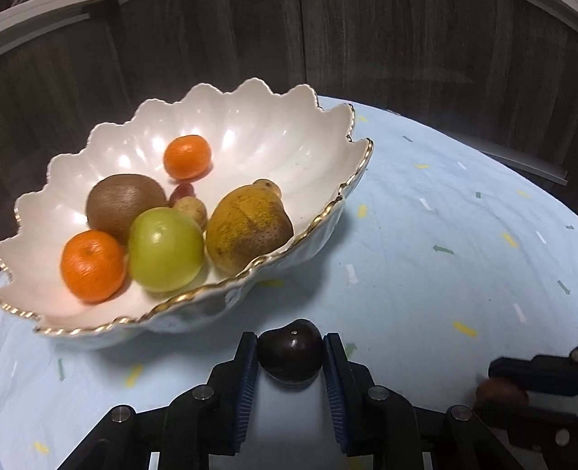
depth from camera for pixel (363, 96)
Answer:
42.3 cm
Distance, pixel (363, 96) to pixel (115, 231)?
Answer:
42.6 cm
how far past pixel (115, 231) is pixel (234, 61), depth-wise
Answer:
25.7 cm
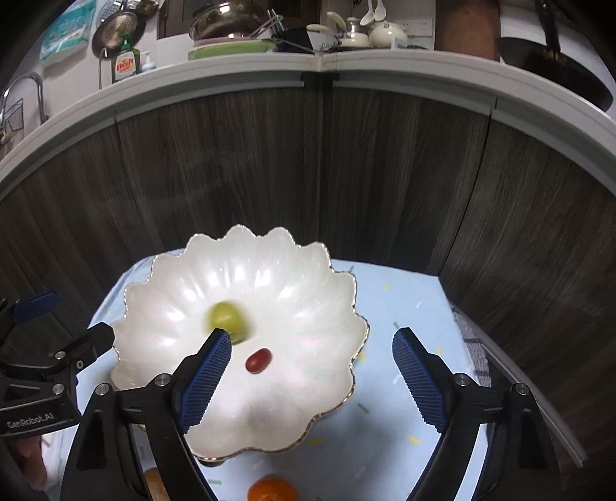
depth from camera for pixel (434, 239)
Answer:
35.8 cm
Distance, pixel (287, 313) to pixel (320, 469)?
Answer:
19.0 cm
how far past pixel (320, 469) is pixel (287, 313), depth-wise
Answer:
13.2 cm
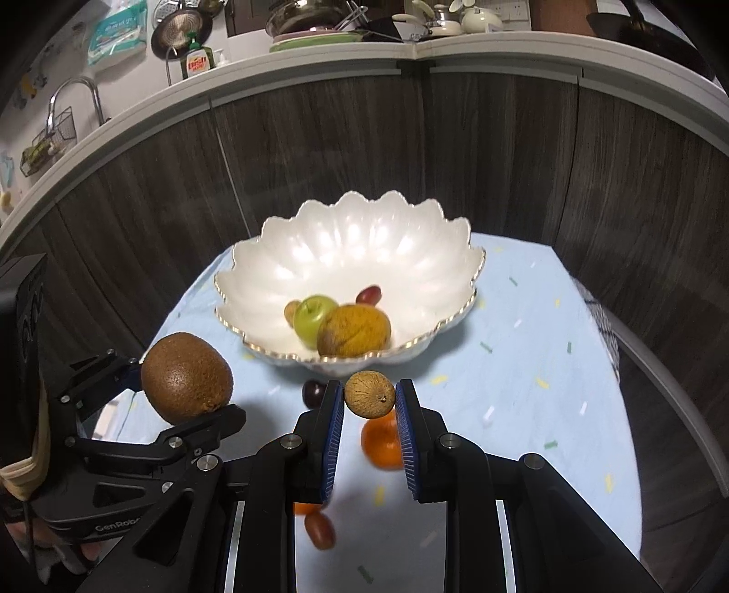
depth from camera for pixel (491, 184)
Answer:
45.1 cm
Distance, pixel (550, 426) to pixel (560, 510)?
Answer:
18.3 cm
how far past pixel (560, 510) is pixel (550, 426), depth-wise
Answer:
14.2 cm
